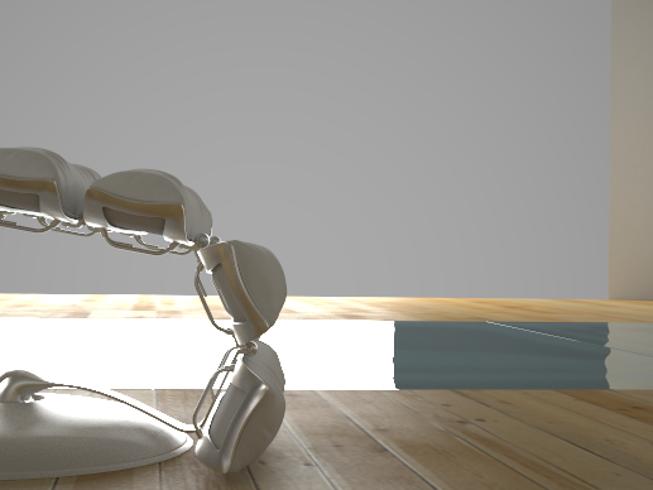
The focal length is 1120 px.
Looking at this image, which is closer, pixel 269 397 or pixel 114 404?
pixel 269 397

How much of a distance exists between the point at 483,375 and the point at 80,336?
1541 millimetres

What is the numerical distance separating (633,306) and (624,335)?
104 inches

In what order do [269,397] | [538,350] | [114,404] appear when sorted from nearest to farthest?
1. [269,397]
2. [114,404]
3. [538,350]

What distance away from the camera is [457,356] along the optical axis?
10.4 feet

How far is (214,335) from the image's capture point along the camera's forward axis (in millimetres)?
3831

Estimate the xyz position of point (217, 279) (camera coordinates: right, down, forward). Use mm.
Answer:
(-138, 44, 1413)

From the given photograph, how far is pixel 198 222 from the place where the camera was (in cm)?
163

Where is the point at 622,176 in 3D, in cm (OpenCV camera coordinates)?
(201, -47, 777)

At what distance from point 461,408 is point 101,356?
1.22 meters

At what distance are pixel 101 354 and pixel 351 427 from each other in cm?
138

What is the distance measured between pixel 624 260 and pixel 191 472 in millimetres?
6698

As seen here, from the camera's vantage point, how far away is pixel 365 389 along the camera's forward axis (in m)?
2.37

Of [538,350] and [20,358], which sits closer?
[20,358]

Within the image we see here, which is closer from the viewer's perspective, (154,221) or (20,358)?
(154,221)

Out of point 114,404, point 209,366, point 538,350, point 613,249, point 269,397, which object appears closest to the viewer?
point 269,397

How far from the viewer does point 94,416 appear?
156 centimetres

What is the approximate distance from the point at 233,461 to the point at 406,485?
0.22 m

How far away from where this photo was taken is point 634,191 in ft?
25.5

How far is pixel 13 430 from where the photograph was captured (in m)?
1.46

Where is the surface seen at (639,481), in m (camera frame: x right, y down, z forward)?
(0.40, 0.30, 1.45)

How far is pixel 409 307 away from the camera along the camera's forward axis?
612 cm

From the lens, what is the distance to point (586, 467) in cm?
154
